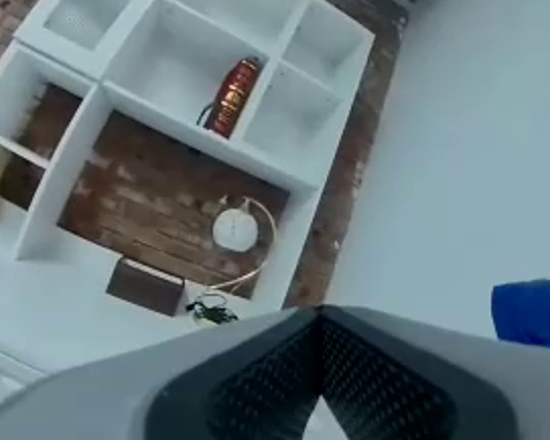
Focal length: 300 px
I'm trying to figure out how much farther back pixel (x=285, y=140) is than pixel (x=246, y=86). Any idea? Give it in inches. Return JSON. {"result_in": 10.6}
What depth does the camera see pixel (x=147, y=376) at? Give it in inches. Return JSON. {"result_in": 2.9}
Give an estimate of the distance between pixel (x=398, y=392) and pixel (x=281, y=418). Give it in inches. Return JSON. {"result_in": 1.6}
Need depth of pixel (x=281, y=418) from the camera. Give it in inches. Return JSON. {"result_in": 3.7}
